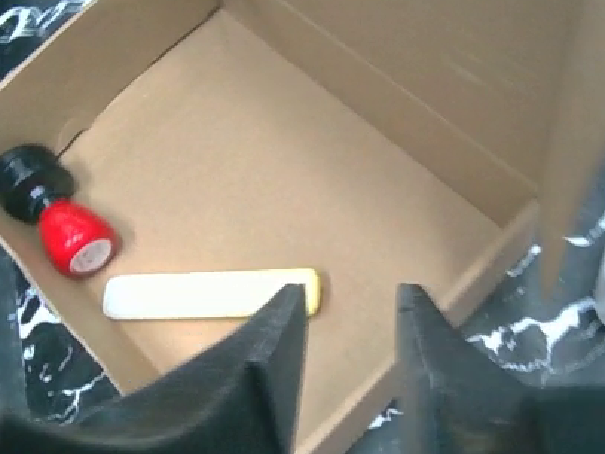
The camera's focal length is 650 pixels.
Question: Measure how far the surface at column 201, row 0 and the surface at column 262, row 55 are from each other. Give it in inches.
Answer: 2.1

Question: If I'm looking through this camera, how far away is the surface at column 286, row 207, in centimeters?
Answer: 36.5

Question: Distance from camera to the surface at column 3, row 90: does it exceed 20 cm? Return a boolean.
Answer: True

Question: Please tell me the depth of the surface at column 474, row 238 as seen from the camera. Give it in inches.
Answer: 13.0

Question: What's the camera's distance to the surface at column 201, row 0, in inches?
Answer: 16.4

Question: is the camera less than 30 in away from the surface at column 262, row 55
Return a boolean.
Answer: True

